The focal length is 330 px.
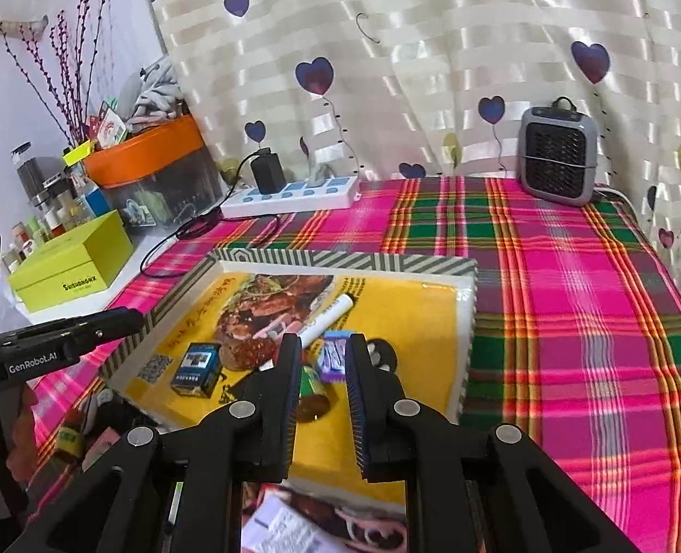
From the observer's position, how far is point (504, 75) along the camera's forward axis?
37.3 centimetres

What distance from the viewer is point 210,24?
44.3cm

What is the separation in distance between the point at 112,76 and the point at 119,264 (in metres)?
0.546

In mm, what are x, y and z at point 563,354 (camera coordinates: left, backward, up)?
(-181, -221, -65)

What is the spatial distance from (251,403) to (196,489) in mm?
31

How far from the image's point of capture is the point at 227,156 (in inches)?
24.56

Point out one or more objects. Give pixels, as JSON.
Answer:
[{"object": "tray", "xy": [466, 325]}]

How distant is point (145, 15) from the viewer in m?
0.484

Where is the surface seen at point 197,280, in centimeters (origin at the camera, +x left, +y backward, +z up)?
(18.0, -39.3, -0.6)

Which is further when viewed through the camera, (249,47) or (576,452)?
(249,47)

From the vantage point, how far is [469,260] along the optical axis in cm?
29.3

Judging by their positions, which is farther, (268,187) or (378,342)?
(268,187)

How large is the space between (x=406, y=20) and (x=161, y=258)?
56.4cm

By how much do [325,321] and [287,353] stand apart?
0.186m

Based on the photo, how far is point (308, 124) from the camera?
54.8cm

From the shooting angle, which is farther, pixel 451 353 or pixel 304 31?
pixel 304 31

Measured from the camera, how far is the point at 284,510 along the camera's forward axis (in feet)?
0.497

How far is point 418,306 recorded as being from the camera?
0.303 m
